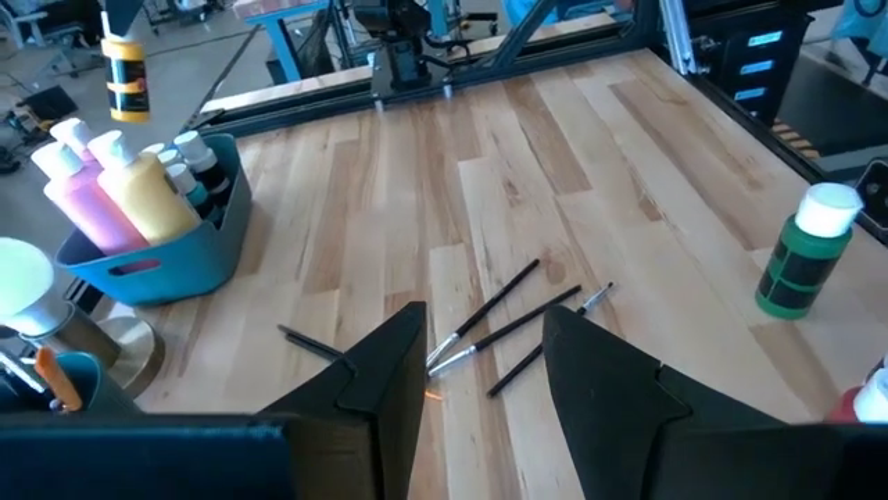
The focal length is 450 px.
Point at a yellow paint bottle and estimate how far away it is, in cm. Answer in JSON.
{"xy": [136, 185], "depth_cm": 37.7}
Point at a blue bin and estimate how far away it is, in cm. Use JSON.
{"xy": [192, 263], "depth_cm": 42.2}
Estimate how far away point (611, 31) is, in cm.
69.0
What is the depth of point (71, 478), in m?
0.035
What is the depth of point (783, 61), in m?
0.680
